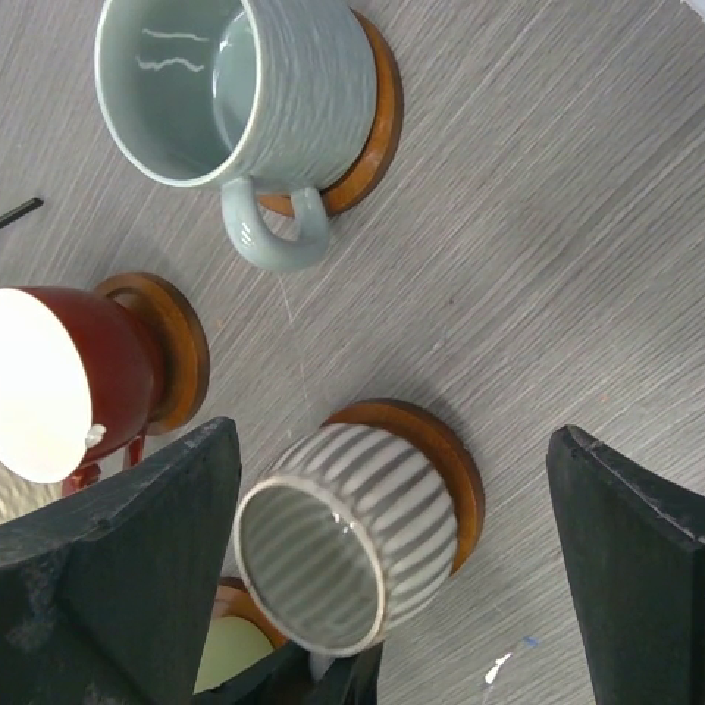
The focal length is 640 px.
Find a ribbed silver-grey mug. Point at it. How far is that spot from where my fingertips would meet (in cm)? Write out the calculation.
Where the fingertips would meet: pixel (391, 437), depth ≈ 14.9 cm
Ribbed silver-grey mug: pixel (345, 517), depth ≈ 26.8 cm
Forward = object depth - fingertip depth = 26.8 - 14.9 = 11.9 cm
Right of the fingertips ≈ -2.2 cm
Down from the fingertips ≈ 4.8 cm
Distance = √(forward² + right² + down²) = √(11.9² + (-2.2)² + 4.8²) = 13.0 cm
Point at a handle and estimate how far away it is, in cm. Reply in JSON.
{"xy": [281, 256], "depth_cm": 27.8}
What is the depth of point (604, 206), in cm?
28.3
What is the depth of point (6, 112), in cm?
44.8
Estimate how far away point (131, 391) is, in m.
0.359
